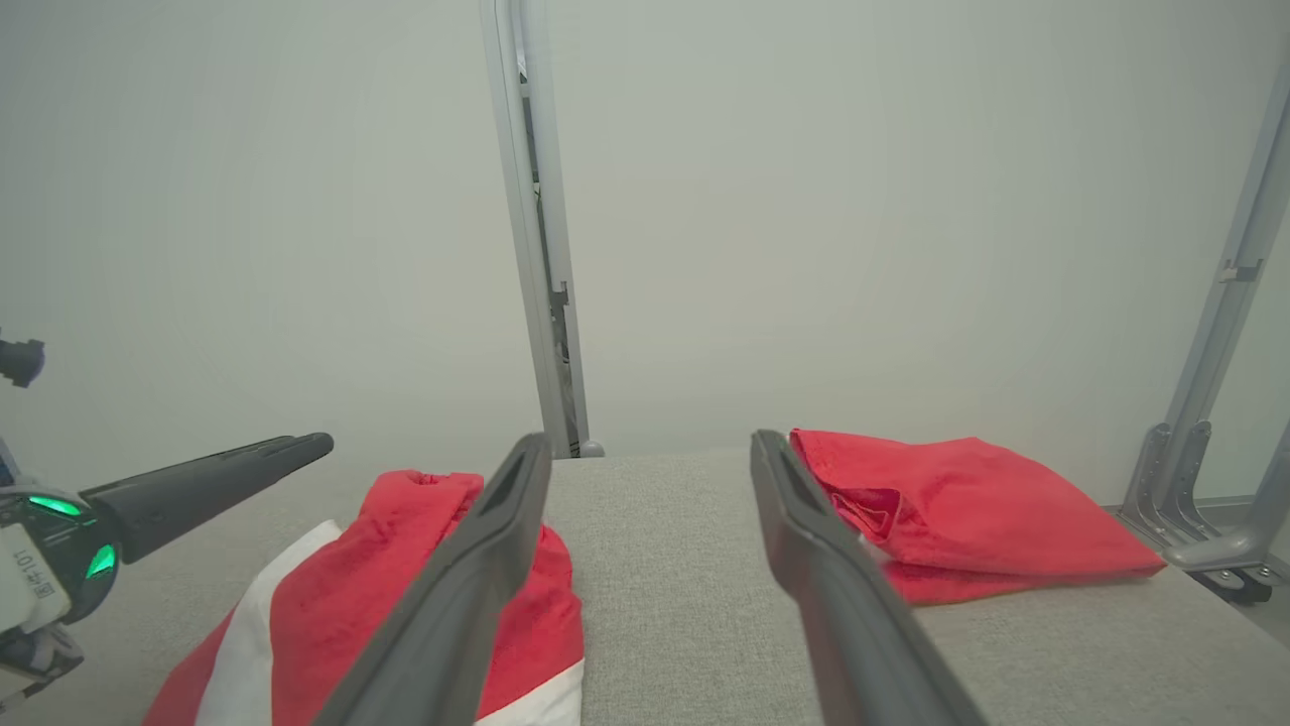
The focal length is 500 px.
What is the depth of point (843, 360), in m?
0.749
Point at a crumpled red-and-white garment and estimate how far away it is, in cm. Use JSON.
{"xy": [334, 596], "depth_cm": 21.3}
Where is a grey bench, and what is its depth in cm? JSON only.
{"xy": [666, 566], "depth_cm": 32.5}
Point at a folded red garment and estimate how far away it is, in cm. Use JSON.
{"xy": [988, 525], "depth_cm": 29.6}
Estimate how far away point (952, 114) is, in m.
0.622
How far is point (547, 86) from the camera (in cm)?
62.9
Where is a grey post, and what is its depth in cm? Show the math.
Position in the image: (535, 252)
Opposite edges: (513, 231), (565, 224)
Size in pixels = √((565 - 513)² + (231 - 224)²) = 52 px
Real size ≈ 7.3 cm
Depth = focal length · real size / size in pixels = 500 · 7.3 / 52 = 70.2 cm
